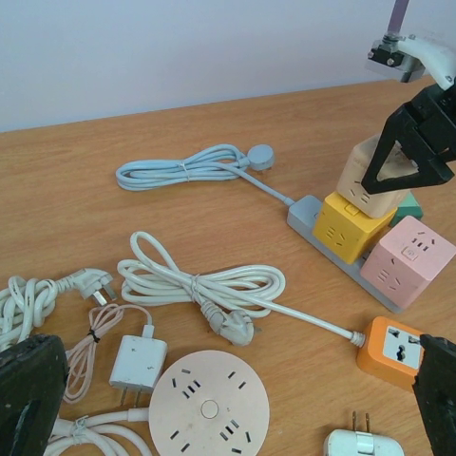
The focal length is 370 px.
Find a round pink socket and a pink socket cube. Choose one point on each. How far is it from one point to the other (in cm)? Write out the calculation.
Round pink socket: pixel (208, 408), depth ≈ 30.8 cm
Pink socket cube: pixel (411, 254), depth ≈ 35.3 cm
Gap in the image plane ≈ 22.8 cm
Depth gap = 35.3 − 30.8 = 4.5 cm
Distance = √(gap in the image plane² + depth gap²) = √(22.8² + 4.5²) = 23.2 cm
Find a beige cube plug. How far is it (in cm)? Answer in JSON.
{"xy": [377, 204], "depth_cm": 35.5}
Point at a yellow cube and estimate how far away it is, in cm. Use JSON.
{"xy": [344, 228], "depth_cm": 38.7}
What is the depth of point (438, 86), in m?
0.28
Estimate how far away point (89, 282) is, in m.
0.37
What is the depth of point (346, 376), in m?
0.36
